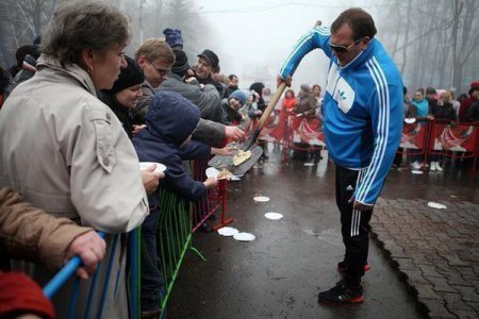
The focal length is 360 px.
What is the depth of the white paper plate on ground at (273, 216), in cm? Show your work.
Opposite edges: (264, 215), (283, 216)
True span ~ 28.5 cm
Span in the image = sqrt((283 - 264)**2 + (216 - 215)**2) = 19 px
Depth = focal length * true span / span in the image = 360 * 28.5 / 19 = 540.0 cm
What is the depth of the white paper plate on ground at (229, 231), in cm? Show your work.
Opposite edges: (217, 231), (239, 231)
True span ~ 28.4 cm
Span in the image = 239 - 217 = 22 px
Depth = focal length * true span / span in the image = 360 * 28.4 / 22 = 464.7 cm
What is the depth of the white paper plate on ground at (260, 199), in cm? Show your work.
Opposite edges: (253, 199), (269, 199)
True span ~ 28.7 cm
Span in the image = 269 - 253 = 16 px
Depth = focal length * true span / span in the image = 360 * 28.7 / 16 = 645.8 cm
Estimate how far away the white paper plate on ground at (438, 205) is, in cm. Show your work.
Opposite edges: (427, 203), (446, 207)
True span ~ 33.2 cm
Span in the image = sqrt((446 - 427)**2 + (207 - 203)**2) = 19 px
Depth = focal length * true span / span in the image = 360 * 33.2 / 19 = 629.1 cm
